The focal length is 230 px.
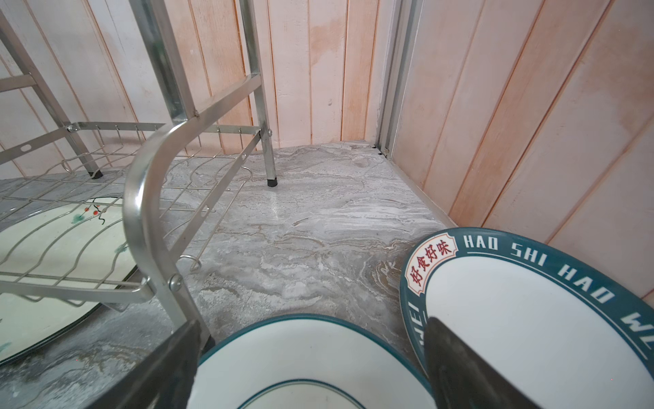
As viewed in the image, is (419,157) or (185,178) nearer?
(185,178)

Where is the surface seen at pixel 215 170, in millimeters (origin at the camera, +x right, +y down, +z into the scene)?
(-169, -50, 406)

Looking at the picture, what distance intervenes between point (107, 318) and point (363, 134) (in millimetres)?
495

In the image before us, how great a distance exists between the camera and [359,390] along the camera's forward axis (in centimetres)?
15.4

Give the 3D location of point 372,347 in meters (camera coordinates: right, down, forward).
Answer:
(0.044, 0.099, 0.165)

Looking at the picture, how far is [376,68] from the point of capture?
0.449 meters

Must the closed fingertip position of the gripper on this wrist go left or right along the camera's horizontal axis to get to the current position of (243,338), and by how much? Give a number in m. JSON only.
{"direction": "left", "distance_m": 0.049}

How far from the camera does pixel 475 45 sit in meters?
0.301

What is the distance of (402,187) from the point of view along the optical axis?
0.358 m

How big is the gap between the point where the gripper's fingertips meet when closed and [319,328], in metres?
0.093

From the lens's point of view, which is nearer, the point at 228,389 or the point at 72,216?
the point at 228,389

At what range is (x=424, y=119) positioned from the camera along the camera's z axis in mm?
407

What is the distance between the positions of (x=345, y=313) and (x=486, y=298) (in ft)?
0.420

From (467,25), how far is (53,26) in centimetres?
58.7

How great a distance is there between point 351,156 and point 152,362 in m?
0.414

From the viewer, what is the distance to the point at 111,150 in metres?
0.432

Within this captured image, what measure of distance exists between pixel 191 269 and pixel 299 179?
0.200m

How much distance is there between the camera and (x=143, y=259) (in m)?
0.124

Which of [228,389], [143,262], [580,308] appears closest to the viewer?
[143,262]

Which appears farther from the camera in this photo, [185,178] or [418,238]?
[185,178]

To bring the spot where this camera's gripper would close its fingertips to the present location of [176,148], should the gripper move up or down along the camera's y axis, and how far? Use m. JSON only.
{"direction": "up", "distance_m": 0.079}

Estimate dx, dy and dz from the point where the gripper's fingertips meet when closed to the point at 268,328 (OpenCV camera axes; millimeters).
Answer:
(-31, 42, 82)

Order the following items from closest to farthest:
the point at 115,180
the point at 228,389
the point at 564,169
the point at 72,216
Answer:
the point at 228,389 < the point at 564,169 < the point at 72,216 < the point at 115,180

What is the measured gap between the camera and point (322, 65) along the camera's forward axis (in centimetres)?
42.9

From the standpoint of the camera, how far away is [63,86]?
1.217 feet

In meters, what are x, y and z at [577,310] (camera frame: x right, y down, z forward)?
(0.228, 0.088, 0.195)

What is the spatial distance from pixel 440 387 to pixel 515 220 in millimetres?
282
